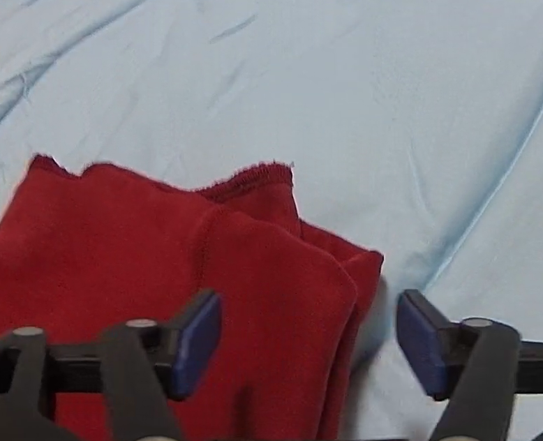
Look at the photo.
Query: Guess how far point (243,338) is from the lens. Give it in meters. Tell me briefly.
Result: Somewhere near 0.207m.
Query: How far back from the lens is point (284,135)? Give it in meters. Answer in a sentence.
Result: The camera is 0.342m from point (284,135).
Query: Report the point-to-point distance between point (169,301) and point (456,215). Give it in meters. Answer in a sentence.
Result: It's about 0.152m.
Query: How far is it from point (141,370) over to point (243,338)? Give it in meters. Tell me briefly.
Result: Somewhere around 0.127m.
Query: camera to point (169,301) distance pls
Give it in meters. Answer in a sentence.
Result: Its depth is about 0.226m.
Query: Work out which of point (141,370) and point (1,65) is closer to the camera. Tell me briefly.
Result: Point (141,370).
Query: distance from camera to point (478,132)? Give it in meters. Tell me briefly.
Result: Estimated at 0.293m.
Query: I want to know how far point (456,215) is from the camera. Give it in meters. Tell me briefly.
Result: Around 0.262m.
